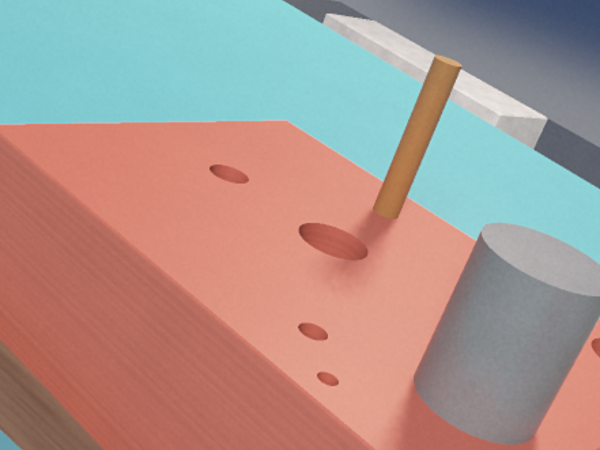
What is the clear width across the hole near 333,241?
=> 2.0 cm
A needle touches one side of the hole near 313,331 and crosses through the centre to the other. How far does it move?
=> 0.7 cm
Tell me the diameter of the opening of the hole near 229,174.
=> 1.2 cm
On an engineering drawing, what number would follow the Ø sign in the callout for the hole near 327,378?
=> 0.5 cm
